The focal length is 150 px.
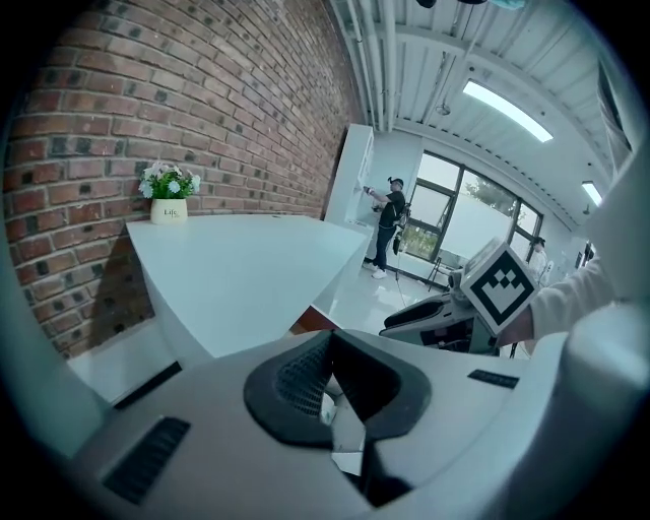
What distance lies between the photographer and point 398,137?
229.8cm

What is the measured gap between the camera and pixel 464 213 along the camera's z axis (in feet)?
8.124

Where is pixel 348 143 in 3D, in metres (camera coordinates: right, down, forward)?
(0.247, -1.321, 1.508)

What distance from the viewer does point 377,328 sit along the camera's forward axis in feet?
4.301

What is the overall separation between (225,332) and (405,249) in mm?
3399

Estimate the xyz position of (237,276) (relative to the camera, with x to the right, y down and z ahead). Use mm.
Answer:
(-154, 31, 239)

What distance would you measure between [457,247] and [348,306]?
9.417ft

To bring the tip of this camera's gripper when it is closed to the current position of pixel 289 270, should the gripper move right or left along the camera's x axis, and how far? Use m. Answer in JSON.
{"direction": "left", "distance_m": 0.087}

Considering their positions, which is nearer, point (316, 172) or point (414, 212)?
point (316, 172)

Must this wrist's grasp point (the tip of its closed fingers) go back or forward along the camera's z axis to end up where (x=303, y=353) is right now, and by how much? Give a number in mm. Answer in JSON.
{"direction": "back", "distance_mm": 35}

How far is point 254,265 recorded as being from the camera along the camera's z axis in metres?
0.293

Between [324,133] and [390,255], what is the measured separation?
2374 mm

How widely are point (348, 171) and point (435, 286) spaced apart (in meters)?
2.704

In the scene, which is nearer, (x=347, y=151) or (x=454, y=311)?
(x=454, y=311)

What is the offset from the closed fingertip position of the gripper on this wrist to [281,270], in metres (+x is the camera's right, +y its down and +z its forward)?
(-0.101, -0.029, 0.197)

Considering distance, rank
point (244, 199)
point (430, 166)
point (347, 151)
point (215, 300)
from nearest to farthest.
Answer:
point (215, 300)
point (244, 199)
point (347, 151)
point (430, 166)

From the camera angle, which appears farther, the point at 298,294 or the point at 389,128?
the point at 389,128

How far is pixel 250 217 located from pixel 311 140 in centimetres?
84.9

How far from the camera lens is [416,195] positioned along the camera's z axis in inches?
106.15

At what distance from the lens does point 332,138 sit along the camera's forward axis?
134.5cm

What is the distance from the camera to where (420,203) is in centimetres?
271.7

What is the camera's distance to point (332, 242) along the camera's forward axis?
2.230 feet

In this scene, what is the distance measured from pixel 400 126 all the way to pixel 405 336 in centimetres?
345.6

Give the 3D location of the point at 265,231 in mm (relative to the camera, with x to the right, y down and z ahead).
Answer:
(-234, -105, 554)

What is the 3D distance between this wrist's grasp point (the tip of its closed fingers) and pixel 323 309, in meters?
1.043

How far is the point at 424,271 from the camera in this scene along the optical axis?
2749mm

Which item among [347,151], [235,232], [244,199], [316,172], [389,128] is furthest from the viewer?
[389,128]
